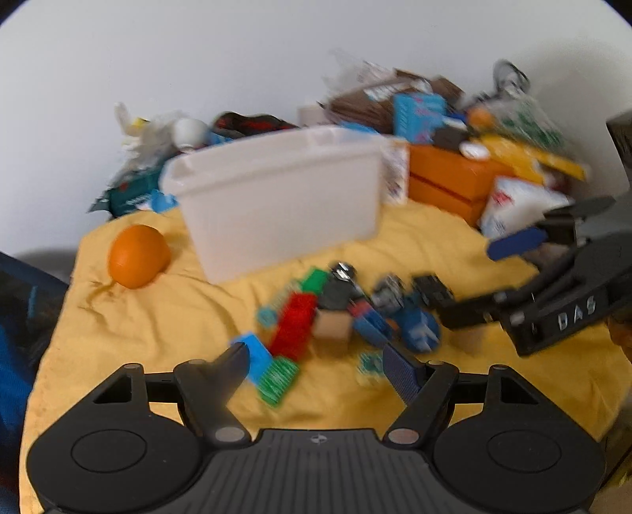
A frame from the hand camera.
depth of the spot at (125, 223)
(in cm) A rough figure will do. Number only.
47
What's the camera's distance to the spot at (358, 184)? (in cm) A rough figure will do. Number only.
34
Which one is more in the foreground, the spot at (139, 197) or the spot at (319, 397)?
spot at (319, 397)
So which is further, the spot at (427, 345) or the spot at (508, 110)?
spot at (508, 110)
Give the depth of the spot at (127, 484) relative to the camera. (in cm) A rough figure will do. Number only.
4
